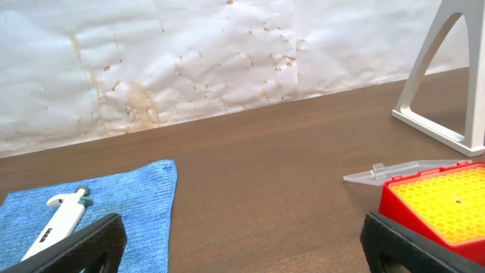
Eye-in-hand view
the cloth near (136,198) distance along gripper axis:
8.4 inches.
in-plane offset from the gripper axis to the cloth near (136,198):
Left 6.7 inches, then down 7.0 inches.
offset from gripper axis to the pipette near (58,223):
Left 9.8 inches, then down 6.8 inches.
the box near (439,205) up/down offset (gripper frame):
Down 3.4 inches.
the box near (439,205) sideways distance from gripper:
Right 7.3 inches.
